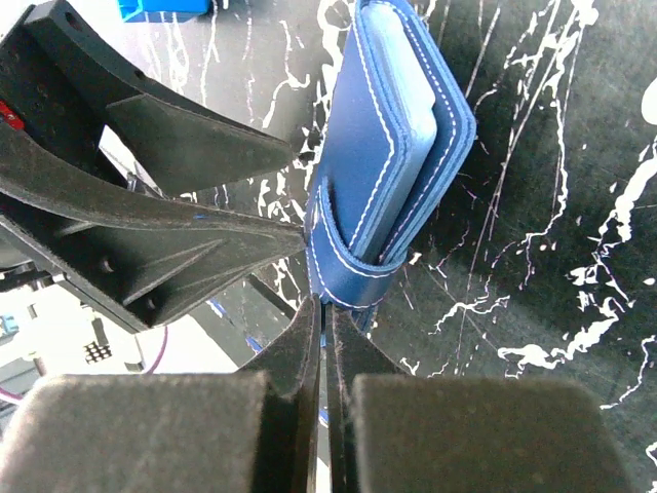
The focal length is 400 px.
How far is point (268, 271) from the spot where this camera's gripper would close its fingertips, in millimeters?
148

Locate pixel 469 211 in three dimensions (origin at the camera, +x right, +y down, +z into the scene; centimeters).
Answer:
(5.5, -1.6, 15.9)

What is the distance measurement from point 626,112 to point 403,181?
0.073 metres

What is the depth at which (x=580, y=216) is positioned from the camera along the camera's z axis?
0.130m

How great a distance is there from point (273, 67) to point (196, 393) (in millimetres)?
212

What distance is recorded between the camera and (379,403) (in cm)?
3.2

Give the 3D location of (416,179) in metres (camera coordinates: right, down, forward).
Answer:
(0.021, -0.017, 0.097)

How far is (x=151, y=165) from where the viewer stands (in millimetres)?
207

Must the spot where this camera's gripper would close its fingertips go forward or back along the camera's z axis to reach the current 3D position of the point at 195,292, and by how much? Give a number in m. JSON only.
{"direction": "forward", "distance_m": 0.034}

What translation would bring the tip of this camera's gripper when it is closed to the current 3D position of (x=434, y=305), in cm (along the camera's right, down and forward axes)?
(5.1, 0.6, 4.0)

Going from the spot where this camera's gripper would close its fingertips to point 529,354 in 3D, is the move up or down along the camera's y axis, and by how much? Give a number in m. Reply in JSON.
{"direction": "down", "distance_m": 0.022}

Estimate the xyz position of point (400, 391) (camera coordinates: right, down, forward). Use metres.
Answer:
(0.006, 0.011, 0.032)

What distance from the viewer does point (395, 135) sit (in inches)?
3.49

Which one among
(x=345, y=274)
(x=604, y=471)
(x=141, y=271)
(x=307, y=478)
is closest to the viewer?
(x=604, y=471)

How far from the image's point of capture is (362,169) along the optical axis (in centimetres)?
10.7

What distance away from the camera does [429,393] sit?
1.27 inches

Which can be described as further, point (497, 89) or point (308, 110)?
point (308, 110)

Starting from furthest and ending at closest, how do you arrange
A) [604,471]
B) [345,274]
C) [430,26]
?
[430,26] > [345,274] > [604,471]

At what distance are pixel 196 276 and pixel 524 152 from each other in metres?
0.141

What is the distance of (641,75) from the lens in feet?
0.353

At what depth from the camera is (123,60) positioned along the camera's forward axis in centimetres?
18.0

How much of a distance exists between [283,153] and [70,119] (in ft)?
0.316

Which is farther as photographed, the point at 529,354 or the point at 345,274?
the point at 529,354

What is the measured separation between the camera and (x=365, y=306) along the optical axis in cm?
12.6

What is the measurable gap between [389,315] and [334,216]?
10.2 cm

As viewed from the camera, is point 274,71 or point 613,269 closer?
point 613,269

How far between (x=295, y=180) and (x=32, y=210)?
132 mm
